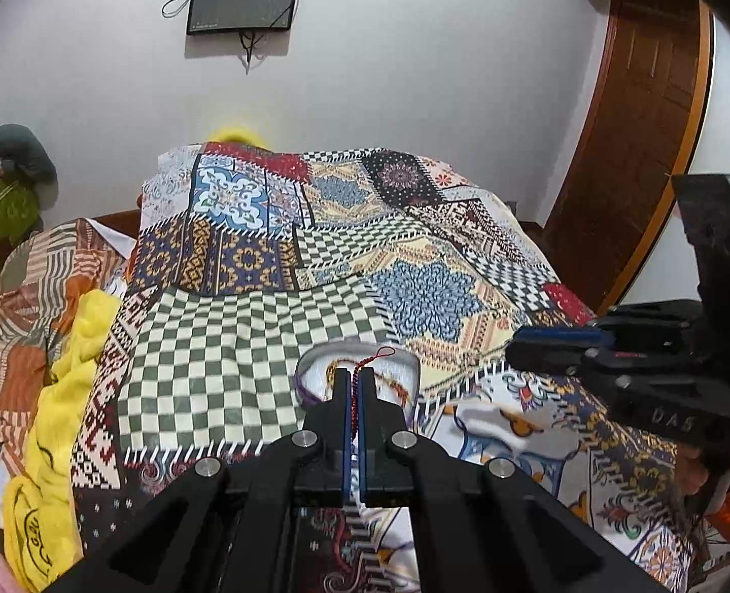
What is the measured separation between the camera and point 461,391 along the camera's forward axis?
251mm

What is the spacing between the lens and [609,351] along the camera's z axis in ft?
0.370

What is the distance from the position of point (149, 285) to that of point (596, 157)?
2314mm

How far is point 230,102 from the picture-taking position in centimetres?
100.0

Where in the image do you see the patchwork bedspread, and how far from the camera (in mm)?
(253, 327), 292 mm

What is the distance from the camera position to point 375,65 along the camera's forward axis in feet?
3.537

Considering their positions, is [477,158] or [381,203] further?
[477,158]

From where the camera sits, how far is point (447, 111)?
1.332 meters

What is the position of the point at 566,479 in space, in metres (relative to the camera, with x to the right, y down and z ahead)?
(0.153, 0.136, 0.167)

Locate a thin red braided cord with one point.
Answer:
(355,403)

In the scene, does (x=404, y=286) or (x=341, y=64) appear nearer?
(x=404, y=286)

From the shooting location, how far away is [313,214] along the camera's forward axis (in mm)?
537

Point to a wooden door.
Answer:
[628,140]

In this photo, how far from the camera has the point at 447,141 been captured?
1.456 metres

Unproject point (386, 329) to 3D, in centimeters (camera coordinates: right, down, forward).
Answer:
(2.2, 3.3, 31.0)

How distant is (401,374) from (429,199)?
51.9 centimetres

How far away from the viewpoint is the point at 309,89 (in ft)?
3.539

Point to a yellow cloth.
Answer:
[60,403]

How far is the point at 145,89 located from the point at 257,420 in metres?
1.336

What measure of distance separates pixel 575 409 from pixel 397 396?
168 millimetres

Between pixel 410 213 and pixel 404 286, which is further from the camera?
pixel 410 213

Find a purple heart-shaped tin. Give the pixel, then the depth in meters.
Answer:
[307, 365], 0.242 meters
